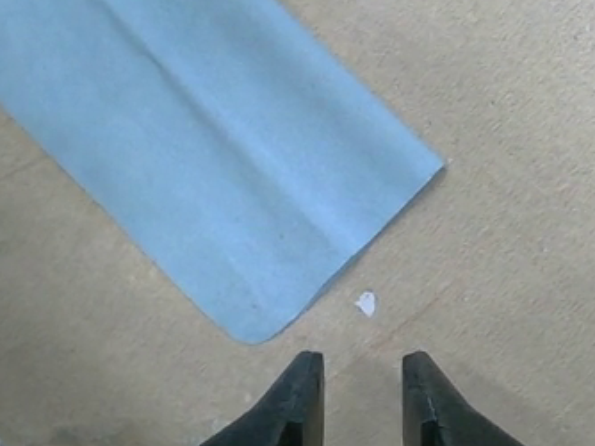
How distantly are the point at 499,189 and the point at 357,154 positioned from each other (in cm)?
3.5

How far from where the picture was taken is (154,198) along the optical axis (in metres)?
0.184

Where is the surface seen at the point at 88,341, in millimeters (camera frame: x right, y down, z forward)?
(-55, 32, 190)

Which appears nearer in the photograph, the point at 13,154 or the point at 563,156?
the point at 563,156

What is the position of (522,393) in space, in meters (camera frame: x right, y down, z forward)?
(0.056, 0.042, 0.166)

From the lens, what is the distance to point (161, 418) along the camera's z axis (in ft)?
0.612

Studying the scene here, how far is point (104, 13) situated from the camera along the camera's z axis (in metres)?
0.184

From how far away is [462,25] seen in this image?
6.56 inches

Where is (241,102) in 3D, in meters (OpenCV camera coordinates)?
(-0.013, -0.029, 0.178)

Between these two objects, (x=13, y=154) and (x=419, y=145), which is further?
(x=13, y=154)

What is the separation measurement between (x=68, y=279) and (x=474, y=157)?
109 millimetres

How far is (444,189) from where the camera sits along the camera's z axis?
0.554ft

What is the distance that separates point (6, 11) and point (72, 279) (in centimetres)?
6.9

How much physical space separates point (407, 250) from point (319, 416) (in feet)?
0.182

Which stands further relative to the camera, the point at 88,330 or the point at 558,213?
the point at 88,330

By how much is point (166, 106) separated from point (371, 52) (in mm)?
53

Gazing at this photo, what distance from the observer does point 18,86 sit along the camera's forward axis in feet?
0.625

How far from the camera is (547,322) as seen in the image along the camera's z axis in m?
0.164

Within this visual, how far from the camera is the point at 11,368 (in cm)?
19.5

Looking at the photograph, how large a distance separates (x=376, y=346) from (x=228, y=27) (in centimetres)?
8.6

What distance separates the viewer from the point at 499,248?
0.166 m
